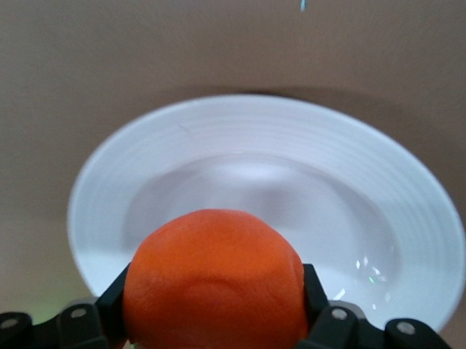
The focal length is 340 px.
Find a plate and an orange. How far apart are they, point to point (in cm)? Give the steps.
Plate: at (365, 214), depth ≈ 18.4 cm
Orange: at (213, 294), depth ≈ 11.1 cm
Gap in the image plane ≈ 7.7 cm
Depth gap = 18.4 − 11.1 = 7.3 cm
Total distance = √(gap in the image plane² + depth gap²) = √(7.7² + 7.3²) = 10.6 cm
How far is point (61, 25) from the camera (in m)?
0.171
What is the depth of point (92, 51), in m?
0.175
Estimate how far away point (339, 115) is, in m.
0.152
